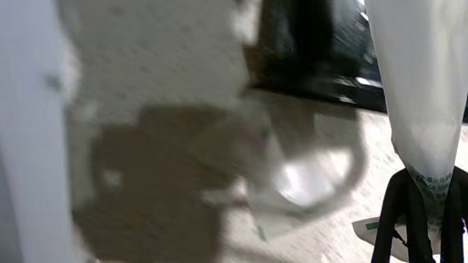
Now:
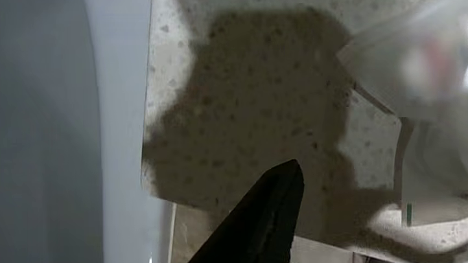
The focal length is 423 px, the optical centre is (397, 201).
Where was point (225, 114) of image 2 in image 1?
[126, 193]
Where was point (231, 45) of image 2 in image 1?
[122, 151]
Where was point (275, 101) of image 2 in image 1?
[158, 179]
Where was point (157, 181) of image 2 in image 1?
[85, 246]
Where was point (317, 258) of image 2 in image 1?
out of view
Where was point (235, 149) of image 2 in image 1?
[138, 214]
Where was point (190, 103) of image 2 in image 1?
[101, 190]
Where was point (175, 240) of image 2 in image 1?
out of view
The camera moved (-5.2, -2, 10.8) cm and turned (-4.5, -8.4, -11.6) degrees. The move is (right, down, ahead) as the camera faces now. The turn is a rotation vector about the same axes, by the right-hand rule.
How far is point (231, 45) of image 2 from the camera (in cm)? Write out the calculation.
In image 1: (122, 151)
Lens distortion: small
Without the rotation = (122, 151) rotated by (4.5, 8.4, 11.6) degrees = (217, 77)
Disparity in y = 77 − 45 = 32 px
Pixels from centre = 77 − 201 = -124 px
Depth = (focal length × move down − pixels from centre × move ahead) ÷ disparity = (423 × (-2) − (-124) × 10.8) ÷ 32 = (-846 − (-1339.2)) ÷ 32 = 493.2 ÷ 32 = 15.4 cm
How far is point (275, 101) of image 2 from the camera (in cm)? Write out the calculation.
In image 1: (158, 179)
Lens distortion: small
Without the rotation = (158, 179) rotated by (4.5, 8.4, 11.6) degrees = (243, 109)
Disparity in x = 243 − 275 = -32 px
Pixels from centre = 243 − 397 = -154 px
Depth = (focal length × move right − pixels from centre × move ahead) ÷ disparity = (423 × (-5.2) − (-154) × 10.8) ÷ (-32) = (-2199.6 − (-1663.2)) ÷ (-32) = -536.4 ÷ (-32) = 16.8 cm
